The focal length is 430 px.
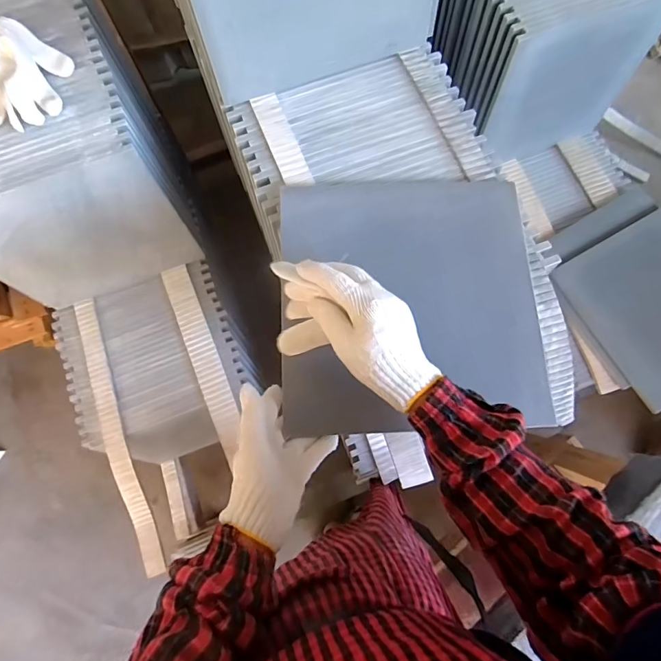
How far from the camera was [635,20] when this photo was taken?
2.191ft

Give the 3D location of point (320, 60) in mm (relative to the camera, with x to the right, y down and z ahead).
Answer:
(-14, -380, 567)

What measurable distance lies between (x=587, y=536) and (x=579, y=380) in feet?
1.919

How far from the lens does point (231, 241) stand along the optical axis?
4.445ft

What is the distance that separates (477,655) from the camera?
253 millimetres

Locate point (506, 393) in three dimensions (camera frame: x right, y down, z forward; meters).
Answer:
(0.214, 0.074, 0.532)

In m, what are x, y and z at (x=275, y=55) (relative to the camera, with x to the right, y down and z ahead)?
(-0.074, -0.368, 0.538)

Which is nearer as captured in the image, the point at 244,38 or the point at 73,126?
the point at 244,38

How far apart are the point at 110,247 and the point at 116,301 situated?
148 millimetres

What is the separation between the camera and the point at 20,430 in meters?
1.232

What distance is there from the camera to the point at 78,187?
0.571 m

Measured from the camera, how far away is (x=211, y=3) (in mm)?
453

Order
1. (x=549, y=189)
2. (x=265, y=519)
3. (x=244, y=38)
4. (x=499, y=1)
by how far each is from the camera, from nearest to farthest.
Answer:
(x=265, y=519)
(x=244, y=38)
(x=499, y=1)
(x=549, y=189)

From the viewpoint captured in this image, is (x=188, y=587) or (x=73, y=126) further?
(x=73, y=126)

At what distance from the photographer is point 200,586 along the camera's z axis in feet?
1.069

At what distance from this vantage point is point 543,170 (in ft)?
2.977

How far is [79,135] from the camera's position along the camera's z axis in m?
0.560

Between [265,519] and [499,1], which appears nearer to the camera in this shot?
[265,519]

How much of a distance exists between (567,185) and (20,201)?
0.997 metres

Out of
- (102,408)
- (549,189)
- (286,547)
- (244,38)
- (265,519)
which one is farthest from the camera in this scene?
(286,547)

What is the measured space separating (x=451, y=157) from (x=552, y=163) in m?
0.475

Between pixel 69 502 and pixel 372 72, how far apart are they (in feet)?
4.152

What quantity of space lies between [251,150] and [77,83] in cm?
27.1
